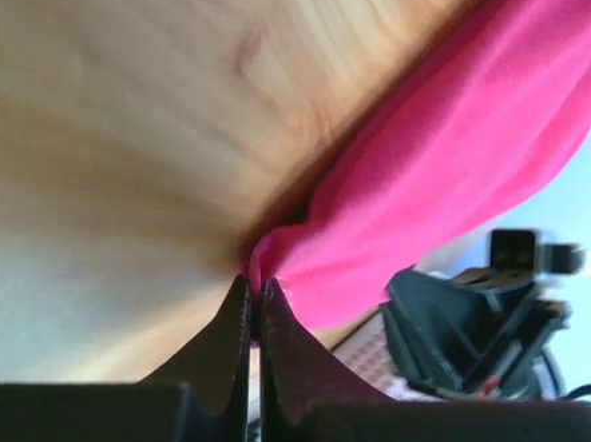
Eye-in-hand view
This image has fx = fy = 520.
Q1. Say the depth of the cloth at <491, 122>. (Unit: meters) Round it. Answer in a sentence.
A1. In camera coordinates, the cloth at <491, 122> has a depth of 0.14 meters.

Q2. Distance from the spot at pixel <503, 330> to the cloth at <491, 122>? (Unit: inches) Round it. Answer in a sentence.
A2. The real-world distance between the cloth at <491, 122> and the spot at pixel <503, 330> is approximately 9 inches.

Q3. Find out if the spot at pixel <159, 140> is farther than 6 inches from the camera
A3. Nope.

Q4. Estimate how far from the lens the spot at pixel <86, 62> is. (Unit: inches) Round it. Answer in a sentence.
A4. The depth of the spot at pixel <86, 62> is 2 inches.

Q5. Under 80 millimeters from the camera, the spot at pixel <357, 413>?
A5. Yep.

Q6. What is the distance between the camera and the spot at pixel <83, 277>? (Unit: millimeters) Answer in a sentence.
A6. The camera is separated from the spot at pixel <83, 277> by 95 millimeters.

